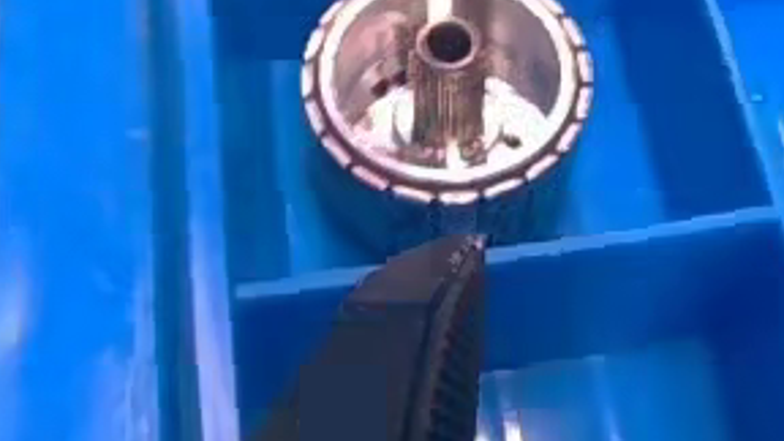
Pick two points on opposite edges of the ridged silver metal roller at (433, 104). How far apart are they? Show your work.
Physical size ≈ 3.4 cm
Edge pixels: (307, 116), (592, 91)
Apparent size = sqrt((592 - 307)^2 + (116 - 91)^2) = 286 px
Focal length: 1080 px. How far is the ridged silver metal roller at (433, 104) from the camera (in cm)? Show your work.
Distance = focal length * physical size / apparent size = 1080 * 3.4 / 286 = 12.8 cm
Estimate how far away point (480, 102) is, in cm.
13.2
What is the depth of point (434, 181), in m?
0.12
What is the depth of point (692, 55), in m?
0.13
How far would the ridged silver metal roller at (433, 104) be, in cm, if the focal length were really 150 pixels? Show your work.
Distance = focal length * physical size / apparent size = 150 * 3.4 / 286 = 1.8 cm
